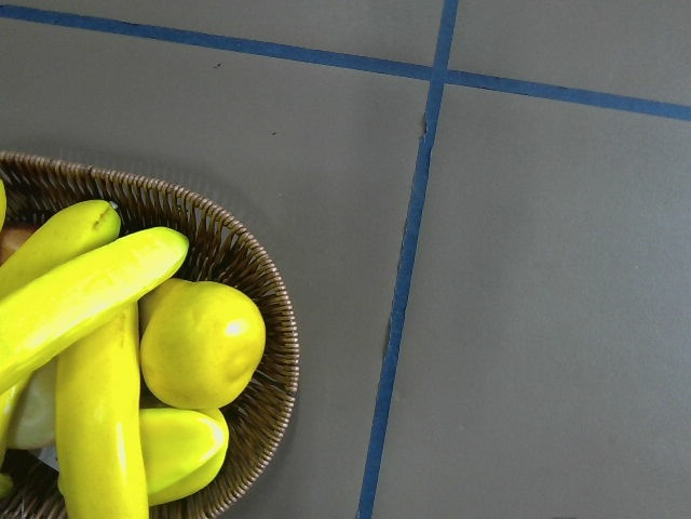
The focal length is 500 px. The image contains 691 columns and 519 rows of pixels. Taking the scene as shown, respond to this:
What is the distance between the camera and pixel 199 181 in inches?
14.21

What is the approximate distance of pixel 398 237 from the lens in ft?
1.17

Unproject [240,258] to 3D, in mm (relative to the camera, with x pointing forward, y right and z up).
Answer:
(331, -71, -1)

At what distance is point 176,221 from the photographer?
337 millimetres

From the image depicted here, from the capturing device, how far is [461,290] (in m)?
0.35

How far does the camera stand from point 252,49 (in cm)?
36.2

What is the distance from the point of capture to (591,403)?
34.8 centimetres

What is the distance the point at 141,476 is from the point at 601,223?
331 millimetres

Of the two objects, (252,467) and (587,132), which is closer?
(252,467)

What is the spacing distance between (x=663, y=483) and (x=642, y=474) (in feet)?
0.05

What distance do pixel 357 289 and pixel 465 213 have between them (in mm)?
94

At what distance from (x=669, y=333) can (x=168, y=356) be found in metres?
0.33

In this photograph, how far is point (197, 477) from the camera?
0.30 m

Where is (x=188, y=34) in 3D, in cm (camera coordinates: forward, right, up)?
(36.4, -11.6, 16.3)

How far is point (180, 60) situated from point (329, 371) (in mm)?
250

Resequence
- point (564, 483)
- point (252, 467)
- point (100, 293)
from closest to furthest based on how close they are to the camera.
point (100, 293)
point (252, 467)
point (564, 483)

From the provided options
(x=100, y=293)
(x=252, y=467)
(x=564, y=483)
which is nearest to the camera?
(x=100, y=293)

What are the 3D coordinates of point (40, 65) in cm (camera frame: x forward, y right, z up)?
(36.7, -22.6, 14.2)

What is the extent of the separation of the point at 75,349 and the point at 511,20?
354 millimetres

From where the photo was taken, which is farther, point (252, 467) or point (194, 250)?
point (194, 250)

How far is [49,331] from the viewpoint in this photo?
23.9cm

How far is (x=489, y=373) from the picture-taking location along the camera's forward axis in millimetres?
351

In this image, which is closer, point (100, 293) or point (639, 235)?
point (100, 293)
